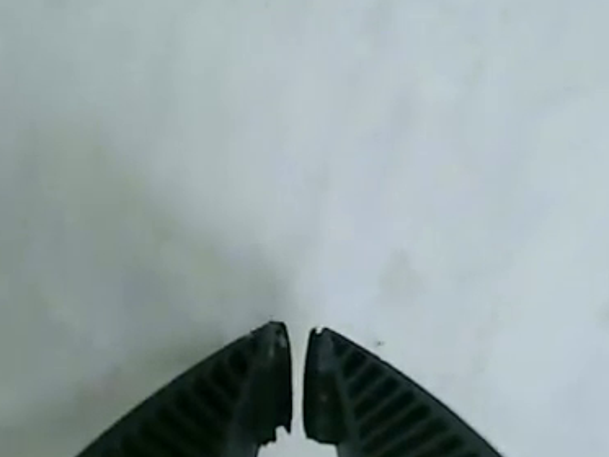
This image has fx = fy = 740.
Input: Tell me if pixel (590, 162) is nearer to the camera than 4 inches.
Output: No.
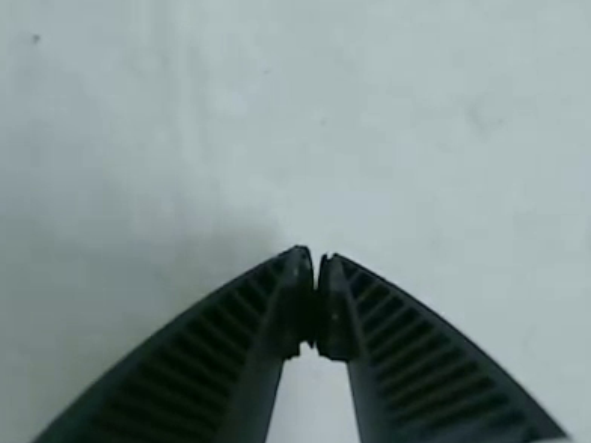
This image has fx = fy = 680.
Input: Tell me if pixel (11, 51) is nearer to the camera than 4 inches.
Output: No.
